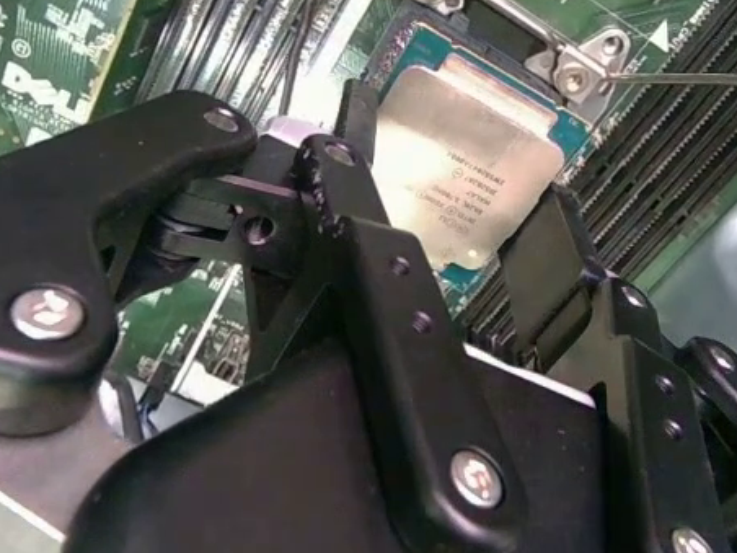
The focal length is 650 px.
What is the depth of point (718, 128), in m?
0.182
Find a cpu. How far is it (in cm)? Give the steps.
Pixel: (463, 159)
Endpoints: (382, 96), (529, 212)
Span in pixels = sqrt((529 - 382)^2 + (212 - 96)^2) = 187 px
True span: about 4.3 cm
Depth = focal length * true span / span in pixels = 650 * 4.3 / 187 = 14.9 cm
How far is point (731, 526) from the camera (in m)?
0.096
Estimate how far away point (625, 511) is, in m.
0.072
